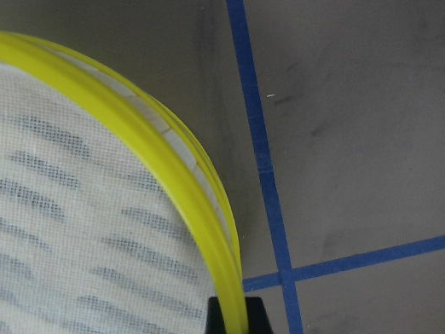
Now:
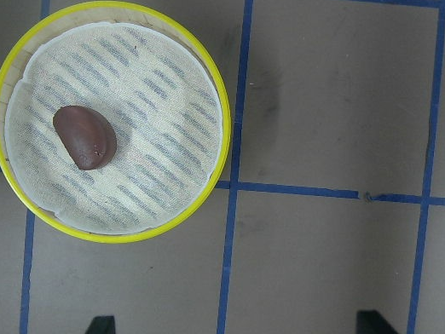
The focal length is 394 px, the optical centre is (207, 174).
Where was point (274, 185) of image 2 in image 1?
[355, 256]
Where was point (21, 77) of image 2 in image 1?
out of view
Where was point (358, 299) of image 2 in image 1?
out of view
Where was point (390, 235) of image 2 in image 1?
out of view
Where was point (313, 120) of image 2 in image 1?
[398, 127]
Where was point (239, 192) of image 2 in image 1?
[298, 284]
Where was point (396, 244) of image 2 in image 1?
out of view
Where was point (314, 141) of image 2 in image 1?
[407, 162]
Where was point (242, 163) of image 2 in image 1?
[292, 236]
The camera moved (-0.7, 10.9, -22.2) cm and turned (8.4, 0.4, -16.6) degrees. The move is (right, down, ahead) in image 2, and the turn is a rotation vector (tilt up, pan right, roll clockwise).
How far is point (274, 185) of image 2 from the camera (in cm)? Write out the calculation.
In image 1: (355, 256)
Lens distortion: small
Corrected for the turn = (355, 256) rotated by (-8.4, -0.4, 16.6) degrees = (320, 359)
Parallax in y = 359 − 185 = 174 px
Pixels from centre = 359 − 174 = 185 px
Depth = (focal length × move down − pixels from centre × move ahead) ÷ parallax = (394 × 10.9 − 185 × (-22.2)) ÷ 174 = (4294.6 − (-4107)) ÷ 174 = 8401.6 ÷ 174 = 48.3 cm
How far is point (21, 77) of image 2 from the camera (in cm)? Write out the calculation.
In image 1: out of view, so can't triangulate
Depth ≈ 38.8 cm
